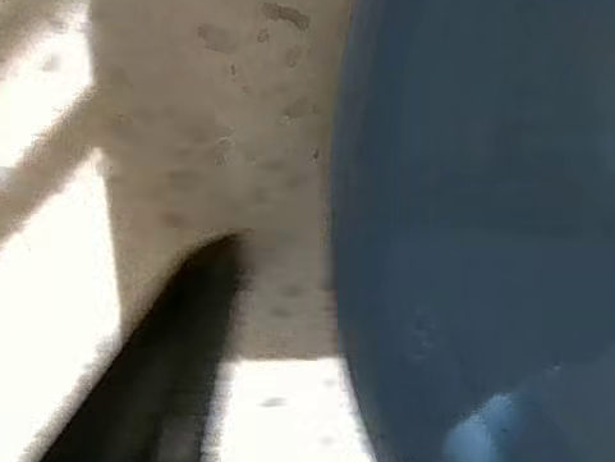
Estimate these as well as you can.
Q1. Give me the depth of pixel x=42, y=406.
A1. Close to 13.0 cm.

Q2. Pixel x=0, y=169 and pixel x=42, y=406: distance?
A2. My estimate is 3.7 cm.

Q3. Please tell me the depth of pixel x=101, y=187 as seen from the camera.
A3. The depth is 12.2 cm.

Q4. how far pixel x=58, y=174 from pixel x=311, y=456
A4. Estimated: 5.8 cm.

